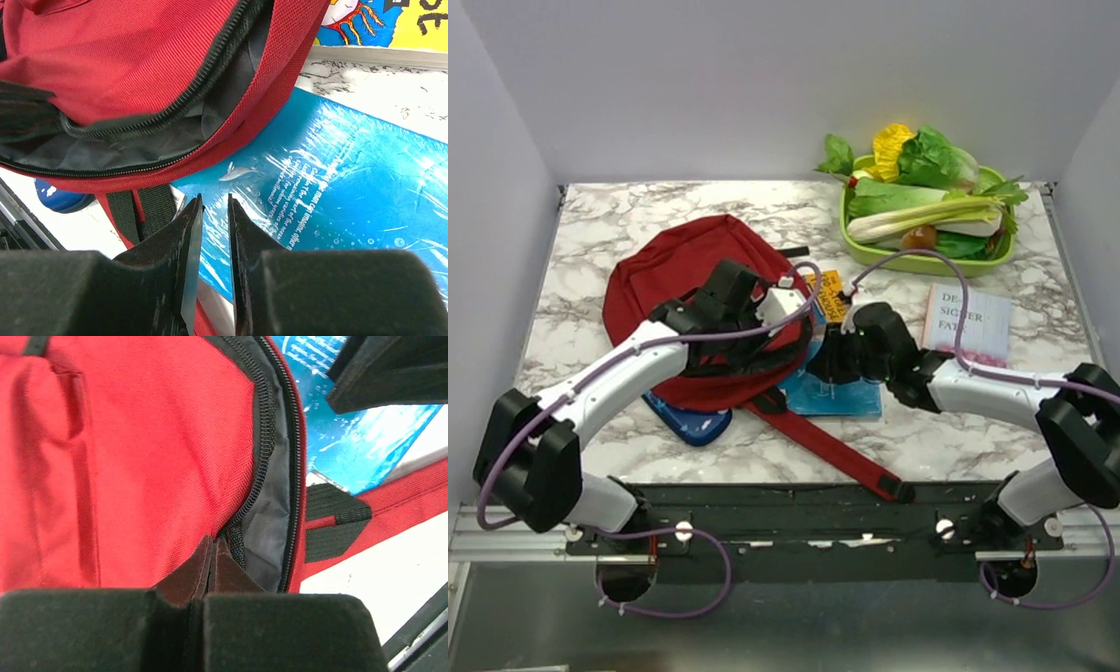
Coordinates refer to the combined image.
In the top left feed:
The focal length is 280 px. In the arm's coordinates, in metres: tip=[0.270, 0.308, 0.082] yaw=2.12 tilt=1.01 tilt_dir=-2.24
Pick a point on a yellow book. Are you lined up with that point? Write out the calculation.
Yellow book: at (377, 24)
Spot straight below the gripper: (246, 200)
Offset right in the image ~ 0.081 m
Offset up in the image ~ 0.097 m
Image right, in the arm's axes = (cos(yaw), sin(yaw)) = (cos(2.12), sin(2.12)) = (-0.522, 0.853)
Image up, in the arm's axes = (-sin(yaw), cos(yaw)) = (-0.853, -0.522)
Move = offset right * image right + offset up * image up = 0.081 * (-0.522, 0.853) + 0.097 * (-0.853, -0.522) = (-0.125, 0.018) m
New position = tip + move = (0.270, 0.308) + (-0.125, 0.018) = (0.145, 0.326) m
Distance to move = sqrt((-0.125)**2 + 0.018**2) = 0.126 m
Lined up (within 0.02 m)? 0.126 >= 0.02, so no
